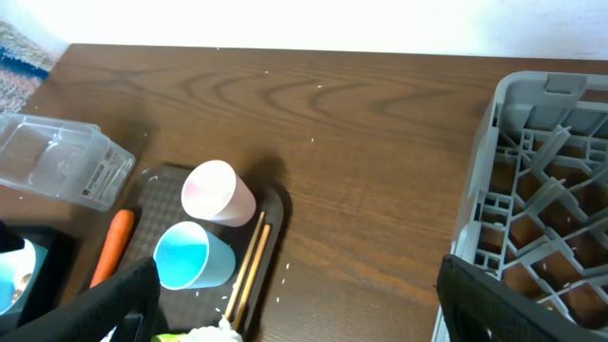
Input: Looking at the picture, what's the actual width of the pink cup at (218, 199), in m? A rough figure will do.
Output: 0.09
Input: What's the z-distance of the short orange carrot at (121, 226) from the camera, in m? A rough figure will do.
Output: 0.48
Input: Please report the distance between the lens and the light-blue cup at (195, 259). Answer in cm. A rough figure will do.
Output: 41
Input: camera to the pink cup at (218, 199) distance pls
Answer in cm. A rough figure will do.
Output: 40
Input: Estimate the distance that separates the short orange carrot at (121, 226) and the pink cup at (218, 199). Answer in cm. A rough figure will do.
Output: 20
